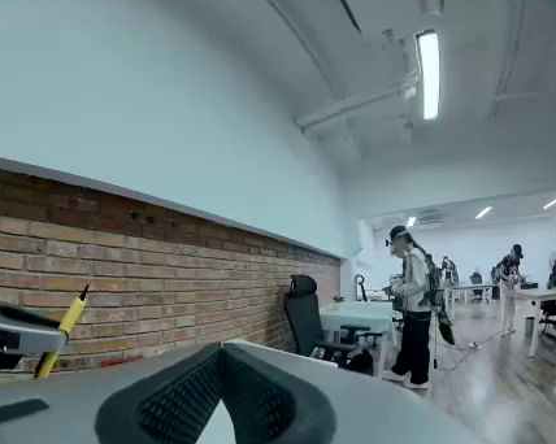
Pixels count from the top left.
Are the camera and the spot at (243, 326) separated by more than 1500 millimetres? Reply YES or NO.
NO
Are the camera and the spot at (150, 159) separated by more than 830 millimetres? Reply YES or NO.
NO
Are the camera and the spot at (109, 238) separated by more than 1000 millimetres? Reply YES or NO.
NO
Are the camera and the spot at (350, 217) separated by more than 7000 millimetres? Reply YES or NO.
NO
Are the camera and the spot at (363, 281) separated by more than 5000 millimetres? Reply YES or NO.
NO
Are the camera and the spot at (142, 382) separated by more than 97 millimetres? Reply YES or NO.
NO
